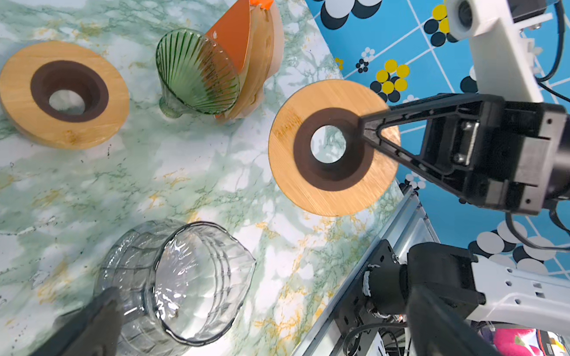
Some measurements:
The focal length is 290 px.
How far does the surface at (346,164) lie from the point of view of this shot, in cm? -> 23.8 centimeters
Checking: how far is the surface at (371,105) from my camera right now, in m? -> 0.216 meters
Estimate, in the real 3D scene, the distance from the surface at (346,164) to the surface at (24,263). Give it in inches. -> 10.3 inches
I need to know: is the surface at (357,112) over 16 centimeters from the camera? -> Yes
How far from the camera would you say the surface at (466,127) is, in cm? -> 20.1 centimeters
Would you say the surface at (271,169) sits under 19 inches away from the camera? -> Yes
